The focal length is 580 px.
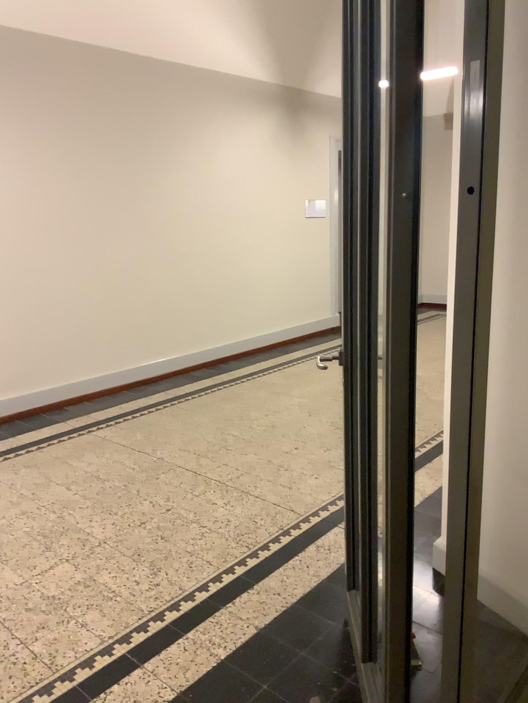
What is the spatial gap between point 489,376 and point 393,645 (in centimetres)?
68

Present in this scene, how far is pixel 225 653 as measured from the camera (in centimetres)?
207

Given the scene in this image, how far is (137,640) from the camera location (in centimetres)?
218

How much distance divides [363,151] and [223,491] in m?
2.22

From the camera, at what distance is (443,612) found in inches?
52.3

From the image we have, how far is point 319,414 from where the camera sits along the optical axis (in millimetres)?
4613

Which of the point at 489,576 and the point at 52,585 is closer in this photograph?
the point at 489,576

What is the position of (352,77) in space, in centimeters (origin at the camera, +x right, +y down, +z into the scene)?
(24, -72, 158)

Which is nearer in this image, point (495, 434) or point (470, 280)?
point (470, 280)

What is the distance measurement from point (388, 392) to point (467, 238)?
36 cm

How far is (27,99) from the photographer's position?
4617 mm

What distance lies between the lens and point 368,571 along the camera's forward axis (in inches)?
80.6

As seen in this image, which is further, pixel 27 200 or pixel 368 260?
pixel 27 200

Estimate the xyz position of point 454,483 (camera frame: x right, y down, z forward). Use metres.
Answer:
(0.41, 0.30, 1.26)

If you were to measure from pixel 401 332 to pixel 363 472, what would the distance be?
39.4 inches

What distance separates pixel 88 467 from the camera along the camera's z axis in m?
3.74

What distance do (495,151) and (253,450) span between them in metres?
3.10

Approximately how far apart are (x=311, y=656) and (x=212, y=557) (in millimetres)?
793

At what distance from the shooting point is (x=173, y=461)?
3.80m

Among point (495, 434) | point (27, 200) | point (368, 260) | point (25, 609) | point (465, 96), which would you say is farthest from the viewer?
point (27, 200)

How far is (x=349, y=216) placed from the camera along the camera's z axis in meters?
1.93

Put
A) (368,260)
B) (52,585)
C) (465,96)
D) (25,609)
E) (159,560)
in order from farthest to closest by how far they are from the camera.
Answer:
1. (159,560)
2. (52,585)
3. (25,609)
4. (368,260)
5. (465,96)

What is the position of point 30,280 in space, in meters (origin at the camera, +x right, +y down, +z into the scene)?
(-1.87, -0.51, 4.70)
